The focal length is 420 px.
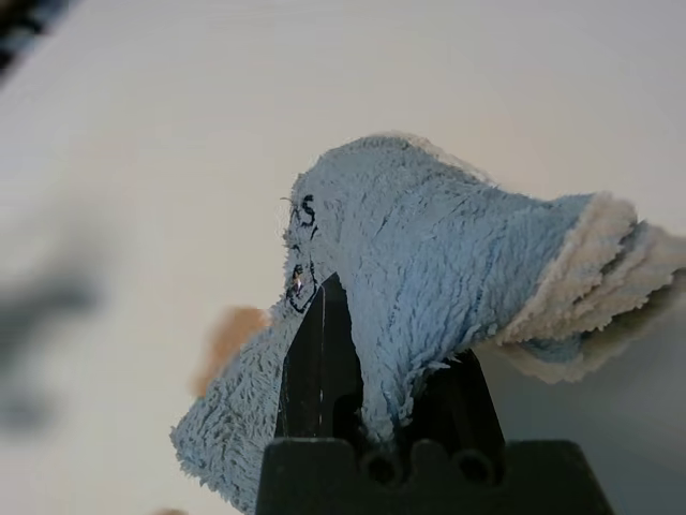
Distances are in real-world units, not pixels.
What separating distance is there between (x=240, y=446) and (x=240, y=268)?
0.543 ft

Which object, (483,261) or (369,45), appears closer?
(483,261)

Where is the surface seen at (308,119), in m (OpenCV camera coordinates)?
(-0.021, -0.099, 0.303)

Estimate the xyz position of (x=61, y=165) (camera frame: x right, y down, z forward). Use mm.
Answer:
(-278, -92, 421)

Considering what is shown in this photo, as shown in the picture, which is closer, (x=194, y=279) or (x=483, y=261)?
(x=483, y=261)

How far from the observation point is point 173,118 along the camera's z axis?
0.38 meters

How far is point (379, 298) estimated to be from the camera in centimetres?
8.5

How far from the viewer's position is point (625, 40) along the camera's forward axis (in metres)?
0.23

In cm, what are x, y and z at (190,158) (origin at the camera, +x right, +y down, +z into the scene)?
(-11.9, -8.0, 33.9)

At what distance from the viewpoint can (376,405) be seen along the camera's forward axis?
78 millimetres

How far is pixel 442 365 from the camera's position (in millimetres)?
78

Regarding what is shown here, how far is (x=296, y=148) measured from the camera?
29.3 cm

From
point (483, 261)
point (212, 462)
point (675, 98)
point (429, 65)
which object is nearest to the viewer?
point (483, 261)

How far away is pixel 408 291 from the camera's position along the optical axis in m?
0.08

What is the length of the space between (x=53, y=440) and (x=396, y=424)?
0.27 m

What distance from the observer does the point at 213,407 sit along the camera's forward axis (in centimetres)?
11.2

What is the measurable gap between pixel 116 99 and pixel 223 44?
0.448 feet

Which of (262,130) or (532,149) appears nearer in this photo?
(532,149)

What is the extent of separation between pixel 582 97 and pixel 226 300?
0.747 feet

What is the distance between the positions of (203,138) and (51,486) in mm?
257

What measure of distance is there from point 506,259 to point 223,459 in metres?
0.08

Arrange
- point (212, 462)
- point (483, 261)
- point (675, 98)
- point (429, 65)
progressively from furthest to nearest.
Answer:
point (429, 65) > point (675, 98) > point (212, 462) > point (483, 261)

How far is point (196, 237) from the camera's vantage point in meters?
0.29
